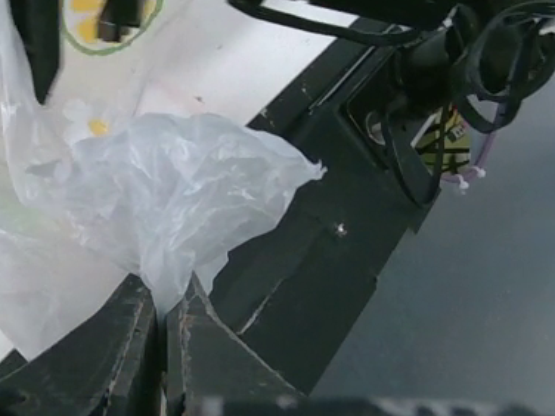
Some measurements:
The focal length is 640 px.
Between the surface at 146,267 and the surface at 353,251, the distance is 395 millimetres.
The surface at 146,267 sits 130 millimetres from the camera.
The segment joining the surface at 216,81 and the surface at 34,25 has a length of 274 millimetres.
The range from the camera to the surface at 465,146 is 653 millimetres.
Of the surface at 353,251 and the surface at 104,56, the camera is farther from the surface at 353,251.
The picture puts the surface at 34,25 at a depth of 201 millimetres.
